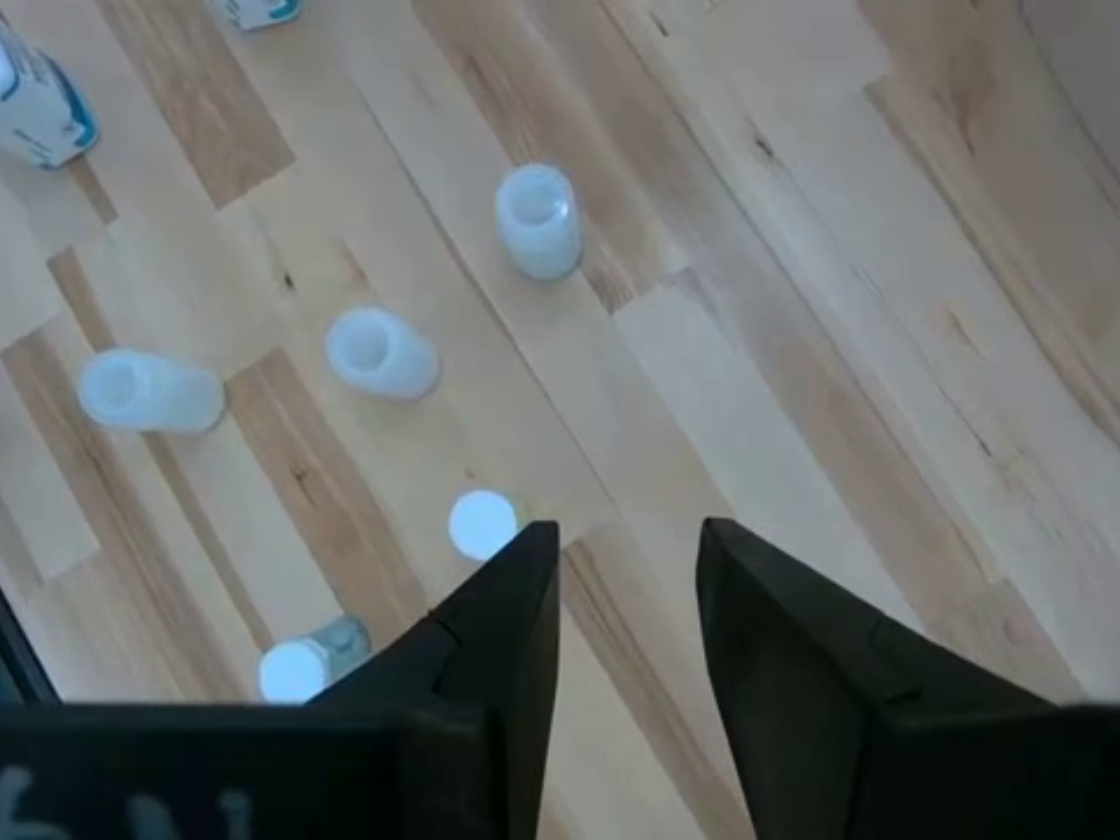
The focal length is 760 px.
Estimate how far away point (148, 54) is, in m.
0.378
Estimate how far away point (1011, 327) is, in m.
0.341
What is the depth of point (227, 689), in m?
0.356
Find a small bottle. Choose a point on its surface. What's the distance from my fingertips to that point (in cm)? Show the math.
Where the fingertips would meet: pixel (631, 561), depth ≈ 10.9 cm
Small bottle: pixel (143, 393), depth ≈ 30.5 cm
Forward = object depth − fingertip depth = 30.5 − 10.9 = 19.6 cm
Right of the fingertips ≈ -17.8 cm
Down from the fingertips ≈ -3.4 cm
Distance = √(forward² + right² + down²) = √(19.6² + (-17.8)² + (-3.4)²) = 26.7 cm
